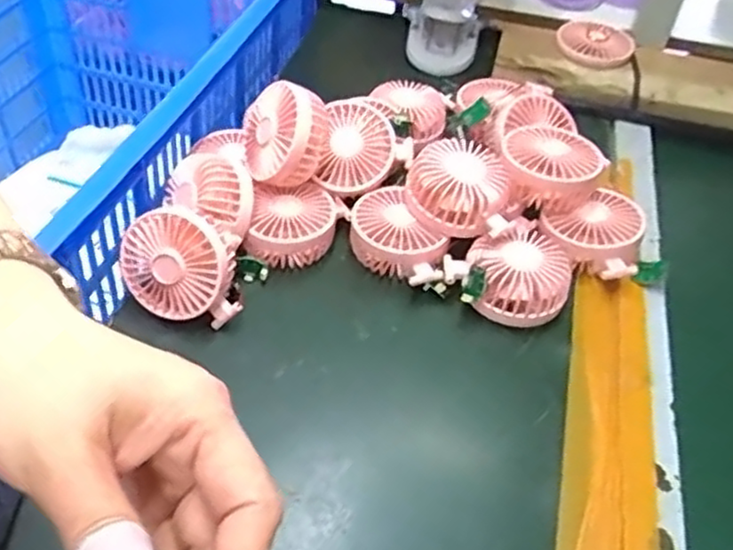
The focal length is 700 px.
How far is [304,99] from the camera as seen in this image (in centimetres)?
58.9

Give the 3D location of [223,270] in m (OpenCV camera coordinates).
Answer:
(-0.112, -0.004, 0.540)

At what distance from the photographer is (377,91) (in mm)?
751

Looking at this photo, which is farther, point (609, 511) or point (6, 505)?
point (609, 511)

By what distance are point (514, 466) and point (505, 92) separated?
43.6 cm

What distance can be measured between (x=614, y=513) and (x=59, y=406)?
1.297 ft

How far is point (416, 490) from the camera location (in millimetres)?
484

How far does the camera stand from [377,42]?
1017 millimetres

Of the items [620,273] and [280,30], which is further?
[280,30]

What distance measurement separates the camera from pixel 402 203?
2.031 ft

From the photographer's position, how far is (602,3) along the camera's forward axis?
0.91 m

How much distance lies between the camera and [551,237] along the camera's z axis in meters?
0.62

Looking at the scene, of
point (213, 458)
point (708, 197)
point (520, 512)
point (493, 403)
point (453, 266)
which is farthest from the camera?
point (708, 197)

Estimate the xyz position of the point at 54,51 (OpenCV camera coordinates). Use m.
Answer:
(-0.500, -0.358, 1.090)

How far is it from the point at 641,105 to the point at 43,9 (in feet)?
2.84

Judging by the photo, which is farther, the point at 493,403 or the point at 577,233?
the point at 577,233

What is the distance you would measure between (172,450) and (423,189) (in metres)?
0.43

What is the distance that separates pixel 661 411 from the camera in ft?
1.79

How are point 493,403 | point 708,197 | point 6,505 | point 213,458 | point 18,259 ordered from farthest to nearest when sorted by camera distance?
1. point 708,197
2. point 493,403
3. point 6,505
4. point 18,259
5. point 213,458

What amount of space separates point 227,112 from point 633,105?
44.8 cm

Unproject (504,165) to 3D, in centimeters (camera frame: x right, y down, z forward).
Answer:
(11.9, -9.6, 62.5)

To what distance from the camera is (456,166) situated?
1.991ft

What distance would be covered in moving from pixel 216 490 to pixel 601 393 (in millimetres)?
405
